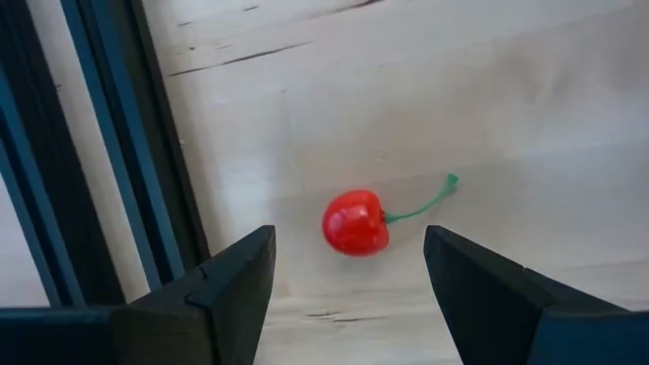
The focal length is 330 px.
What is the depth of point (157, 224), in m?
0.143
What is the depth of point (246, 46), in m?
0.135
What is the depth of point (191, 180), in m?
0.150
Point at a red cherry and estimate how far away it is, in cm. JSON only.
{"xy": [355, 228], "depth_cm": 12.9}
